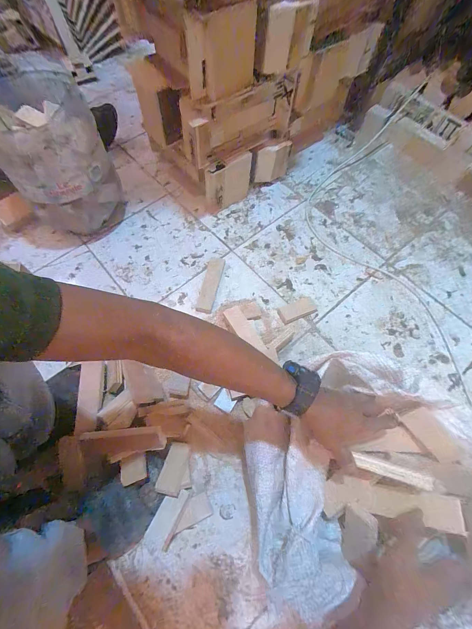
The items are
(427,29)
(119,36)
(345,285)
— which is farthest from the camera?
(119,36)

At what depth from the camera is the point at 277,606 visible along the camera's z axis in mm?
426

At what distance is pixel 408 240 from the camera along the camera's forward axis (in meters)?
0.772

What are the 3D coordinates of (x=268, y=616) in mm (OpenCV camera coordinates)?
(53, 509, 422)

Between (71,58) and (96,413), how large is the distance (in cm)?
137.5

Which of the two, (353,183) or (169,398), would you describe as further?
(353,183)

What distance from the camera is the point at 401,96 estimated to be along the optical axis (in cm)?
90.9

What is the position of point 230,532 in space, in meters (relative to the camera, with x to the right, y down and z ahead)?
(-0.011, 0.407, 0.469)

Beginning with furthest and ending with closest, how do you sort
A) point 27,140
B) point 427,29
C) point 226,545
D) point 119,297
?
point 427,29 > point 27,140 > point 226,545 > point 119,297

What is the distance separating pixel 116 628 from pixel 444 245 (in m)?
1.106

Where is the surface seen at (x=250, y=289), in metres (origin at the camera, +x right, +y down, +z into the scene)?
(0.033, -0.062, 0.688)

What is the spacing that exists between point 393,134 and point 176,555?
125.4 cm

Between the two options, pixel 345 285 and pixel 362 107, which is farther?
pixel 362 107

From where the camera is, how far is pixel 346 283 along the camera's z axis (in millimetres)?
707

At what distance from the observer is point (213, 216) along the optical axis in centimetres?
79.9

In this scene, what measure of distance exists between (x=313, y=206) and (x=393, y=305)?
36.9 cm

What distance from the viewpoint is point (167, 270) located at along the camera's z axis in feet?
2.361

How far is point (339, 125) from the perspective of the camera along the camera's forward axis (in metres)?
0.962

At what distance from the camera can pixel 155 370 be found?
56.3cm

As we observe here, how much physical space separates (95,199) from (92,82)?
778 millimetres

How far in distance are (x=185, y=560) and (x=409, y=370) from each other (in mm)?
508

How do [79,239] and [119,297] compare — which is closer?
[119,297]

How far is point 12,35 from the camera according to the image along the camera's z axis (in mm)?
1112
